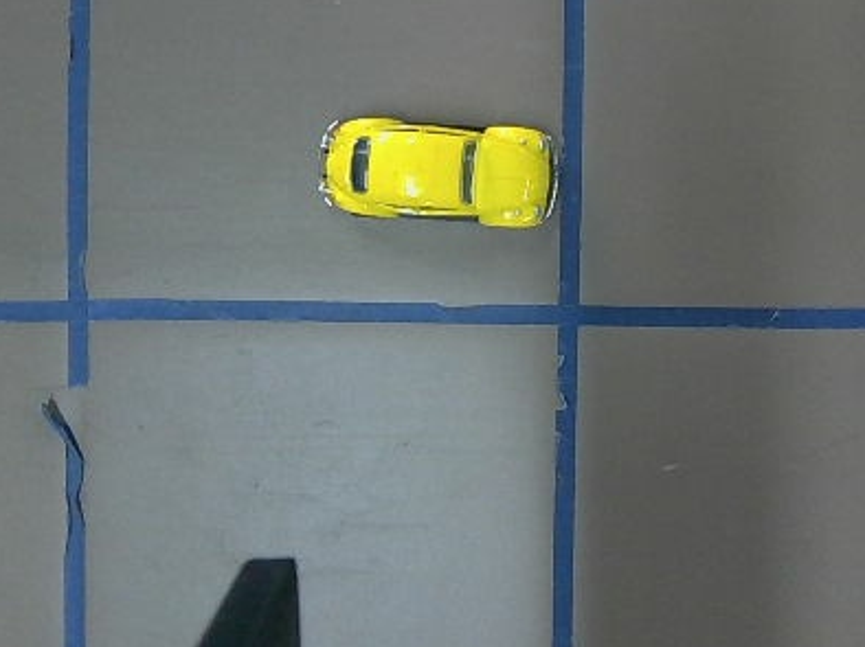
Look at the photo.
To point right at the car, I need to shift 2.9 inches to the left and 1.9 inches up.
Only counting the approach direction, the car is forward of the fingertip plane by 12.4 inches.
